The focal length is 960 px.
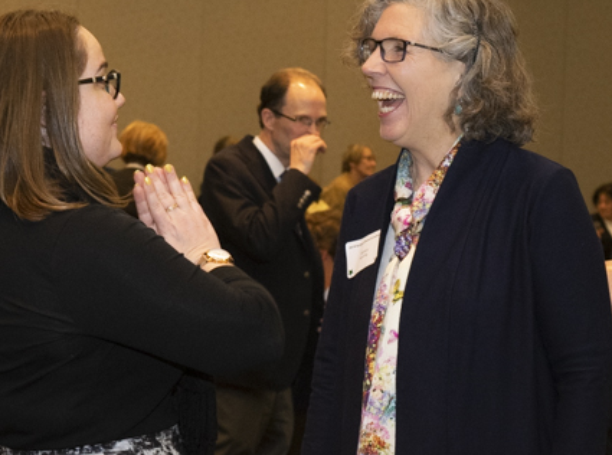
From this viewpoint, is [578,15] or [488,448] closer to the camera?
[488,448]

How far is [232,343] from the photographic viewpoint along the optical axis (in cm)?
141

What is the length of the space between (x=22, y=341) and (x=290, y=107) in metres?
2.59

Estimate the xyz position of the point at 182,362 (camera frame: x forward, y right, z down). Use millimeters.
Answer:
(1403, -182, 197)

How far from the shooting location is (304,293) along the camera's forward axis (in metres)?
3.73

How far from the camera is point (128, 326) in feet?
4.54

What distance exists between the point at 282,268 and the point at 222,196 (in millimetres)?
361

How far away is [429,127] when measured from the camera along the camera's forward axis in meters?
1.74

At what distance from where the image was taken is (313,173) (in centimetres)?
863

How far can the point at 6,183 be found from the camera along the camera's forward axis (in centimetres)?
144

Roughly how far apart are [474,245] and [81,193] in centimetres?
65

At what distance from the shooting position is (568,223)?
1563 mm

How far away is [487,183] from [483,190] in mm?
17

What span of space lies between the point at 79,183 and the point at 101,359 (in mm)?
274

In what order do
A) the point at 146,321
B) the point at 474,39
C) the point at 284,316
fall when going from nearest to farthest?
the point at 146,321 < the point at 474,39 < the point at 284,316

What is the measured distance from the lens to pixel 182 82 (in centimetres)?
810

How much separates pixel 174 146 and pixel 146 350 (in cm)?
678

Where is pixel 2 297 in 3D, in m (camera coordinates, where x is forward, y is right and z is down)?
(1.43, -0.46, 0.11)

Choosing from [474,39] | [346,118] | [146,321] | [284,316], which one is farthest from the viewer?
[346,118]

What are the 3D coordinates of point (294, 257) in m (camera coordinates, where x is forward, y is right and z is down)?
(3.74, -0.05, 0.11)

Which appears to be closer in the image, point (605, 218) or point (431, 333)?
point (431, 333)

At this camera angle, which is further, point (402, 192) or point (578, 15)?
point (578, 15)

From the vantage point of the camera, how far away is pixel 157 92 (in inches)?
315
